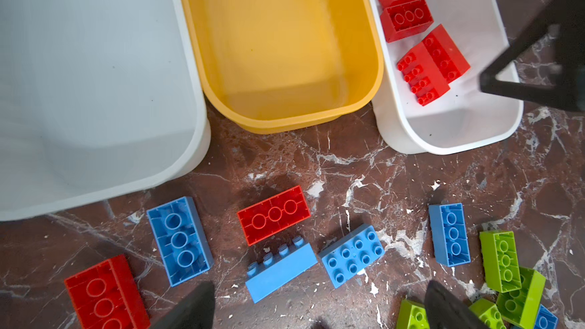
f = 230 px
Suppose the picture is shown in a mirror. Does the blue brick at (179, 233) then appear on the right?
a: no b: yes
b: yes
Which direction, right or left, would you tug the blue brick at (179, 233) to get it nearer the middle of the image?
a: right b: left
a: right
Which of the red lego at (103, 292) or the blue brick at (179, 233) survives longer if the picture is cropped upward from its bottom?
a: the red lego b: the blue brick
b: the blue brick
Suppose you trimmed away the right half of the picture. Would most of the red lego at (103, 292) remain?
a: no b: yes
b: yes
